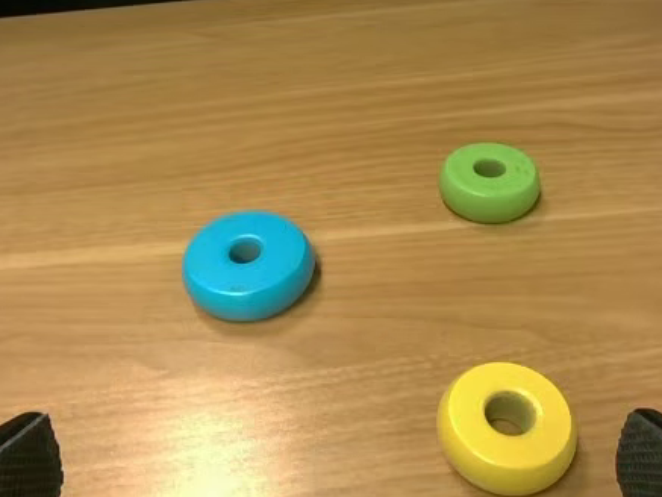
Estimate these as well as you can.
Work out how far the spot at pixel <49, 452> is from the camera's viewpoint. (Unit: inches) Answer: 3.1 inches
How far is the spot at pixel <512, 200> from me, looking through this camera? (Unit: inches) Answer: 11.8 inches
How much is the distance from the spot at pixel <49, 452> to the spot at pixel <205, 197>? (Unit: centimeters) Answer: 27.3 centimeters
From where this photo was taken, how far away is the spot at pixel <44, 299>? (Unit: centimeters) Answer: 29.4 centimeters
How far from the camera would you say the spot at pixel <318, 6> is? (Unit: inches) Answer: 21.0 inches
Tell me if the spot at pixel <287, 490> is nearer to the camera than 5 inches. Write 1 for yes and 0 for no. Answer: 0
